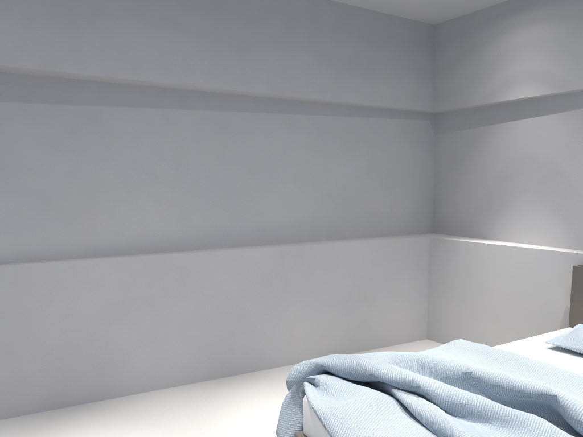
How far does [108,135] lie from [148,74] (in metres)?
0.46

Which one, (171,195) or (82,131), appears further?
(171,195)

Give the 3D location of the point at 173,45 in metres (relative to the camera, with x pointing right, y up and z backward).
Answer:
(-0.75, 1.09, -3.20)

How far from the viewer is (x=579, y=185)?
350 cm

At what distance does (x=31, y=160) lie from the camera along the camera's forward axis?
9.74ft

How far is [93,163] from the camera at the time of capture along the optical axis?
10.3 ft

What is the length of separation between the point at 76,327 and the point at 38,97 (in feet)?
4.57

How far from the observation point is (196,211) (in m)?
3.51

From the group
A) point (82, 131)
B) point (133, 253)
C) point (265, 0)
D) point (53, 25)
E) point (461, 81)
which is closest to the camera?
point (53, 25)

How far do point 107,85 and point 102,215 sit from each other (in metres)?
0.82

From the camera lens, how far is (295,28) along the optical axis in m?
3.67

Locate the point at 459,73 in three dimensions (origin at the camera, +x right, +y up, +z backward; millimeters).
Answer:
(1406, 1220, -4234)

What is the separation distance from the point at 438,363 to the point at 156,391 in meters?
1.92

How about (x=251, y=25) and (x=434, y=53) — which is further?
(x=434, y=53)

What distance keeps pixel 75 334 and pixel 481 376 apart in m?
2.33

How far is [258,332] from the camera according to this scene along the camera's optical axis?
3.66m

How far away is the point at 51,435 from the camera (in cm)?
275

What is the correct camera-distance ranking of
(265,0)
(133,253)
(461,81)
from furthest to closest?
(461,81) → (265,0) → (133,253)

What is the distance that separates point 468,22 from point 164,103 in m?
2.56

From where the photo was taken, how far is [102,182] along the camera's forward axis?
10.4 ft

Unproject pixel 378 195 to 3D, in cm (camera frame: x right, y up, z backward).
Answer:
(74, 20, -433)

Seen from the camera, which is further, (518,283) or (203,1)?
(518,283)

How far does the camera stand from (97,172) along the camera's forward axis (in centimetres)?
316
